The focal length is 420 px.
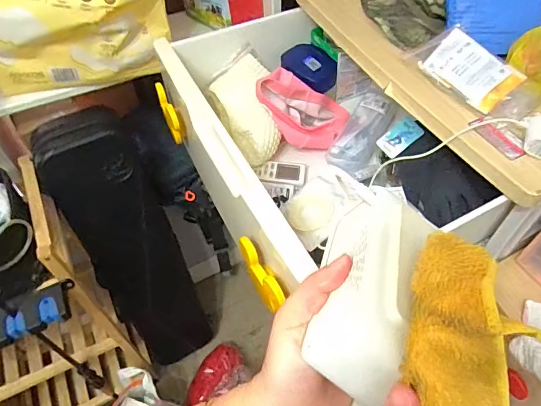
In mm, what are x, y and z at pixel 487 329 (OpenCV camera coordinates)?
(97, 57, 183)

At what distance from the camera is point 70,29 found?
694 millimetres

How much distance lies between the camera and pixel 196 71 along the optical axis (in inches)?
29.25

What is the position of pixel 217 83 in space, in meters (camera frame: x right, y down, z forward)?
(-0.090, -0.205, 0.728)

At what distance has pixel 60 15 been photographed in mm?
673

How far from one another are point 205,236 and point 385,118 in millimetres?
741

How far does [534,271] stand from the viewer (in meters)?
0.584

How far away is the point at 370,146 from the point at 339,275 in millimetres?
500

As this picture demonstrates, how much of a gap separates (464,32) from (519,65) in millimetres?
94

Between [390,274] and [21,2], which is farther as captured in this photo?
[21,2]

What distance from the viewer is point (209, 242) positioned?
132.1 cm

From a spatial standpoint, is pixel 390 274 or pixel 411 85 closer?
pixel 390 274

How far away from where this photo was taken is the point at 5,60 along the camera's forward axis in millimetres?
734

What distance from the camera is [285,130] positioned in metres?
0.713

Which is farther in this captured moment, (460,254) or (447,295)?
(460,254)

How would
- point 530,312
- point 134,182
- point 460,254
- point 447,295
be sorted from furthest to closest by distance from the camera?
1. point 134,182
2. point 530,312
3. point 460,254
4. point 447,295

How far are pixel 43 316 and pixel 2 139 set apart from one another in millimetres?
350

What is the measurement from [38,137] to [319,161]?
0.535 metres

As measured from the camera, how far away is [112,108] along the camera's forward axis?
0.975 meters

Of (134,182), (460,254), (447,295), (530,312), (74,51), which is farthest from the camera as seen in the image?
(134,182)

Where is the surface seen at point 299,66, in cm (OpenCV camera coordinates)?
(5.4, -24.8, 76.1)

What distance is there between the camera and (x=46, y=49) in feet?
2.391

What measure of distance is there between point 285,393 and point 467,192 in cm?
45.9
